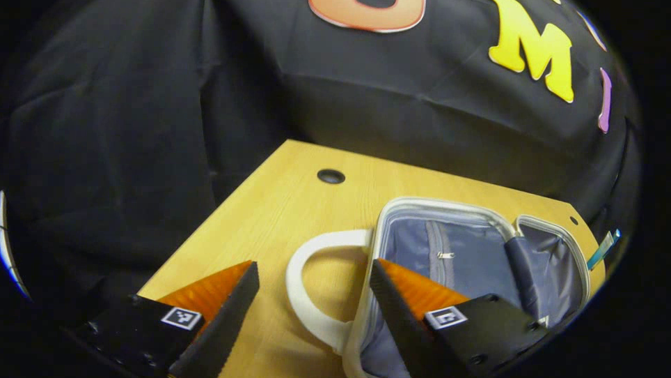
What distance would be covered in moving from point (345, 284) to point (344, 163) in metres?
0.28

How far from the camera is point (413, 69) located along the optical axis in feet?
1.19

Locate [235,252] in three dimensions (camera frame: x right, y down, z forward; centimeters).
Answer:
(-10.3, 7.8, 20.8)

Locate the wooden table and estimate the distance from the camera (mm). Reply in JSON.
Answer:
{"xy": [265, 210], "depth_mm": 274}

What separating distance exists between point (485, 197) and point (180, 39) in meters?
0.78

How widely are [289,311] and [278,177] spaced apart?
0.783 ft

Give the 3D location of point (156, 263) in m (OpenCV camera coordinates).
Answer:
(-0.511, 0.266, 0.450)

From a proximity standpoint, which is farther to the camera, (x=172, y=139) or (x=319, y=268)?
(x=172, y=139)

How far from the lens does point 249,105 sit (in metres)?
0.46

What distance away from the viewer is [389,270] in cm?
13.1

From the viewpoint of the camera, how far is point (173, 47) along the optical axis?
0.28 metres

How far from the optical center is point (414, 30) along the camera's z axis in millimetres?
311

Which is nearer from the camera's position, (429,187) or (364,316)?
(364,316)

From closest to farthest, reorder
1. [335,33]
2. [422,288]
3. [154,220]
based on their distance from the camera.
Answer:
[422,288] < [335,33] < [154,220]

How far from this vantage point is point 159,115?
33.9 cm

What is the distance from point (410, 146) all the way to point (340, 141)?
157 millimetres

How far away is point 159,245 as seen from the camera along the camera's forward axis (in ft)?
1.47

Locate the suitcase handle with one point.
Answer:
(298, 286)

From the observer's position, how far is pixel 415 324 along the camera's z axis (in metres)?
0.07
